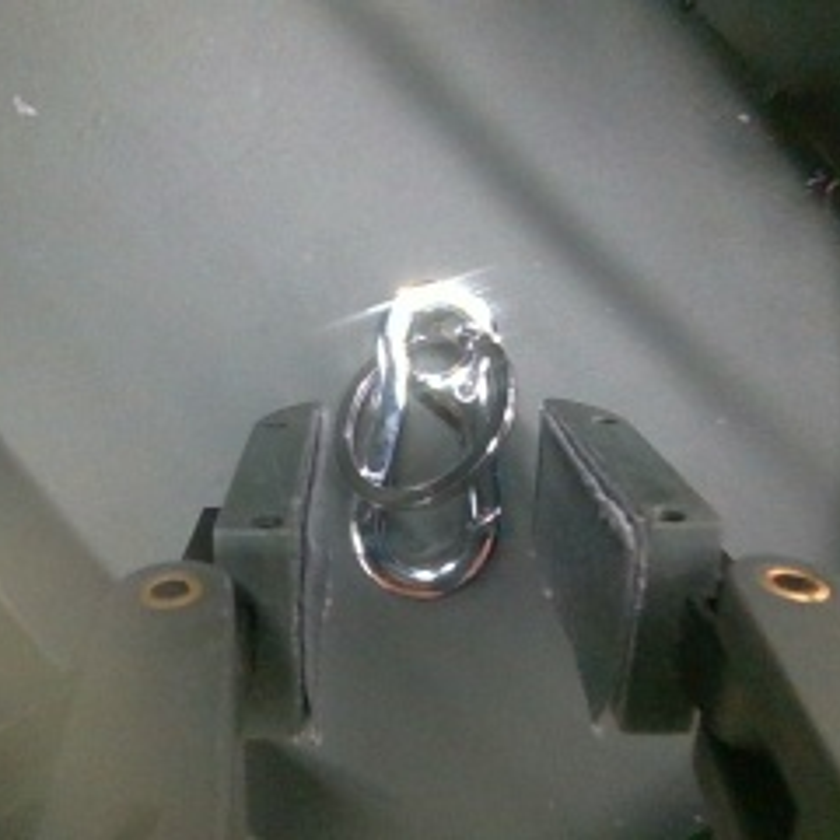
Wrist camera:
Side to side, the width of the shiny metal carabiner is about 2.2 cm.
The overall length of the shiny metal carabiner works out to 5.0 cm.
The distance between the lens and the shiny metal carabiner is 10.7 cm.
